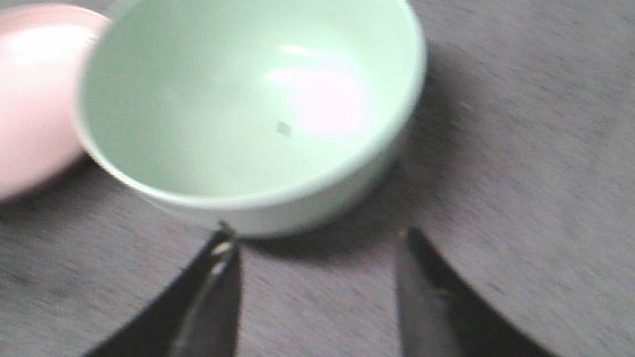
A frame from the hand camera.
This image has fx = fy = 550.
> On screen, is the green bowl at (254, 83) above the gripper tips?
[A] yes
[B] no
A
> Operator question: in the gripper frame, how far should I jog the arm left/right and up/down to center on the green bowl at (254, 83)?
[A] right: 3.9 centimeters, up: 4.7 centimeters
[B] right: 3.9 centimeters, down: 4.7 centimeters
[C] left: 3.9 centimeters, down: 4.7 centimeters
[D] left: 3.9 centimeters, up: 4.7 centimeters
C
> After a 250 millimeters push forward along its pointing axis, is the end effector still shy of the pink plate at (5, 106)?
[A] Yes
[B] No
A
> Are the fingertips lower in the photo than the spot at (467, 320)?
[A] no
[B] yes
A
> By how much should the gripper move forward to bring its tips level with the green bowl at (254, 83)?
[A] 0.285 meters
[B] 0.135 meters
A
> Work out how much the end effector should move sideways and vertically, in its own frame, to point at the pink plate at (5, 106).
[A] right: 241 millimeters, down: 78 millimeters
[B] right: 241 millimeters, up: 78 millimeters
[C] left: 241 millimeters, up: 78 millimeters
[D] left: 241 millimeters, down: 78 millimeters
D
